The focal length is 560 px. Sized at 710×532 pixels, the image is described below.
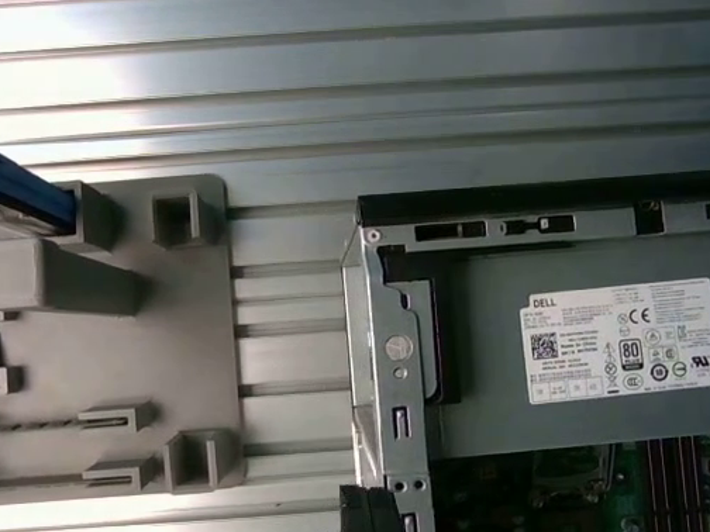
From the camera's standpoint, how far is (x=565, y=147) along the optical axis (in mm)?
394

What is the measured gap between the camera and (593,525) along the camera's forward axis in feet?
1.153

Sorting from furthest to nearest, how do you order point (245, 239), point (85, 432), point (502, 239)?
point (245, 239)
point (85, 432)
point (502, 239)

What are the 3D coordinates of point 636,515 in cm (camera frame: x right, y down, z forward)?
(18.0, 16.0, 35.4)

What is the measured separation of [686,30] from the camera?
408 mm

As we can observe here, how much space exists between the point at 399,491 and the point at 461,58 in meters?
0.306

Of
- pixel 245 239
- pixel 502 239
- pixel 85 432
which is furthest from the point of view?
pixel 245 239

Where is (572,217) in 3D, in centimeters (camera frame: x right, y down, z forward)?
(8.2, -1.8, 21.5)

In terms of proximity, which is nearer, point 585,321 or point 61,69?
point 585,321

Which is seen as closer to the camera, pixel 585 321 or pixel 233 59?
pixel 585 321

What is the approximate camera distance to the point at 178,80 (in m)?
0.383

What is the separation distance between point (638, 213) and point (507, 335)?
0.221 feet

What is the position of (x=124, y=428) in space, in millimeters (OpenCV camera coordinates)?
(-142, 100, 330)

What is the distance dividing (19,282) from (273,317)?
0.173 metres

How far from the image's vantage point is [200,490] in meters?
0.317

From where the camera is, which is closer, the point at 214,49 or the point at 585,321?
the point at 585,321

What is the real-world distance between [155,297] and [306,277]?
0.330ft

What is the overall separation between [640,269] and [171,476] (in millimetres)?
267

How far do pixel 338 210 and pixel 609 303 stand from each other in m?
0.200

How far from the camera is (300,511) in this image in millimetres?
360

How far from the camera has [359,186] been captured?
0.383 metres

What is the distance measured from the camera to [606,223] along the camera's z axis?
0.707 feet

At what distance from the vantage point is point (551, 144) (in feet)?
1.291
